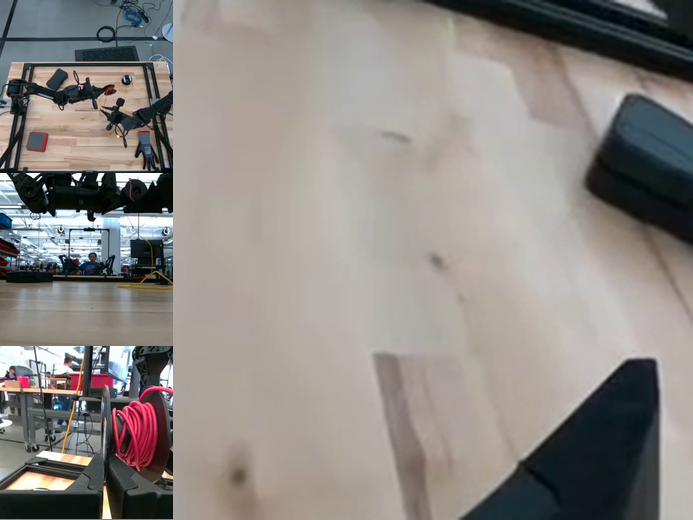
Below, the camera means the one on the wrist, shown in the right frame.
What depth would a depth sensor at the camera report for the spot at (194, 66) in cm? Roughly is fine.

Looks like 45 cm.

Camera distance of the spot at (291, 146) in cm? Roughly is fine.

I'd say 42 cm.

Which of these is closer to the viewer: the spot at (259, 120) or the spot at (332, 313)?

Closer: the spot at (332, 313)

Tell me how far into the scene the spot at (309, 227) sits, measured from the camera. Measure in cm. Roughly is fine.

It's roughly 38 cm from the lens.

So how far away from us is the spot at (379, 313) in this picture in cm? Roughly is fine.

The depth is 36 cm.

